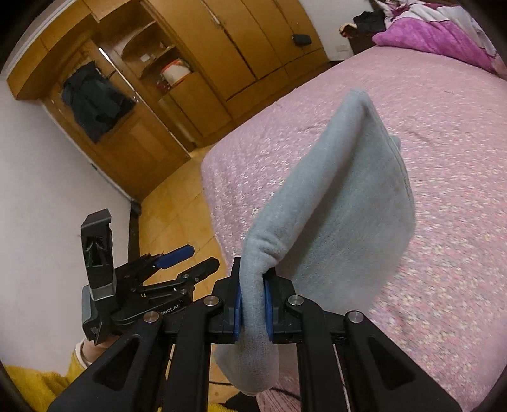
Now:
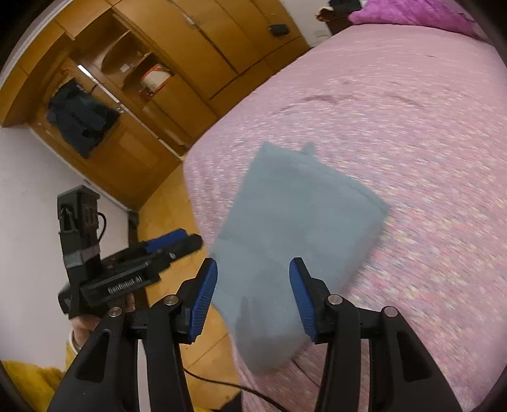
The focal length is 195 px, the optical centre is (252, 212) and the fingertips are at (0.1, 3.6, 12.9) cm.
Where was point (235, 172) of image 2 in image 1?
[260, 182]
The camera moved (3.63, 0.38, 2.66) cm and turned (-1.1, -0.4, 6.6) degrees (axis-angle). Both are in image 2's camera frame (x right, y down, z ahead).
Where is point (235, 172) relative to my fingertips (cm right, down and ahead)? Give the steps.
Same point in image 1: (260, 182)
Lens distortion: small
With the camera's turn undone = (260, 182) rotated by (1.1, 0.4, -6.6) degrees = (258, 177)
Disparity in x = 258 - 235 = 23 px
Pixels from centre = 258 - 252 = 6 px
Depth = (focal length * move right - pixels from centre * move ahead) / disparity = (195 * 3.63 - 6 * 2.66) / 23 = (707.85 - 15.96) / 23 = 691.89 / 23 = 30.1 cm
Right of the camera = (x - centre x) * depth / focal length = (235 - 252) * 30.1 / 195 = -2.6 cm
Down from the camera = (y - centre y) * depth / focal length = (172 - 212) * 30.1 / 195 = -6.2 cm
Offset = (right, down, depth) - fingertips = (-2.6, -6.2, 30.1) - (0.1, 3.6, 12.9) = (-2.7, -9.8, 17.2) cm
Between the fingers? no
